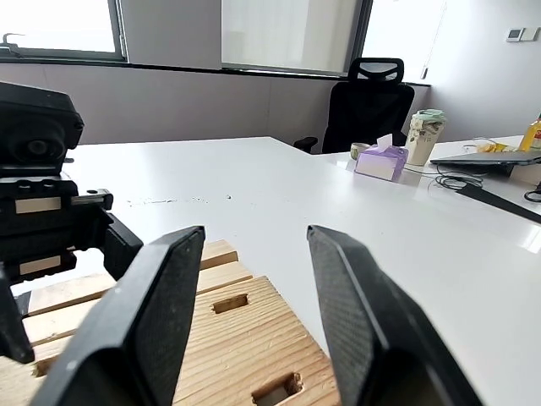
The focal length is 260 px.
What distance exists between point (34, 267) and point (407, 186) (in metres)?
0.59

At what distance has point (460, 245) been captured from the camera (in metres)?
0.36

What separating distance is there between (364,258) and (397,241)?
32.8 centimetres

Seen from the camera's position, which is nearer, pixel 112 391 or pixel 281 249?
pixel 112 391

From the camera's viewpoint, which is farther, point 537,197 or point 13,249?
point 537,197

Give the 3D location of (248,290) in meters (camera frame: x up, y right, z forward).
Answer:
(-0.066, -0.015, 0.235)

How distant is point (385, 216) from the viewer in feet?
1.37

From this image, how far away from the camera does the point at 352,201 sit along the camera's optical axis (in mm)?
460

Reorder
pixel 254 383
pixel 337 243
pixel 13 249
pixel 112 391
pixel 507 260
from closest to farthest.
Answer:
pixel 112 391 < pixel 337 243 < pixel 13 249 < pixel 254 383 < pixel 507 260

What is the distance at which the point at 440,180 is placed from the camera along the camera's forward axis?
57.3 centimetres

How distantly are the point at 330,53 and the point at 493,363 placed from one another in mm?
1843

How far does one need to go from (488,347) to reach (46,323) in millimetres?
371

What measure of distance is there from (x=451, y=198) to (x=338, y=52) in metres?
1.54

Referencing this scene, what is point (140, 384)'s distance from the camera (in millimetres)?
56

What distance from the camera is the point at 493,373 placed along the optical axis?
20.4 centimetres

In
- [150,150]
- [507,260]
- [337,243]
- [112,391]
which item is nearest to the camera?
[112,391]

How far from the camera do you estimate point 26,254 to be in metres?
0.13

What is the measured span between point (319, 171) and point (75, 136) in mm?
498

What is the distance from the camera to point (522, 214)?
1.461 ft

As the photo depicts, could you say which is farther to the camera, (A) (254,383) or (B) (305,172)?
(B) (305,172)

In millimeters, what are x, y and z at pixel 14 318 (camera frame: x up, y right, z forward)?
(-40, -99, 100)

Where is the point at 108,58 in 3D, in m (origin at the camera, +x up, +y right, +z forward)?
(0.695, -0.685, 1.120)

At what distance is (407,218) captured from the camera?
415mm
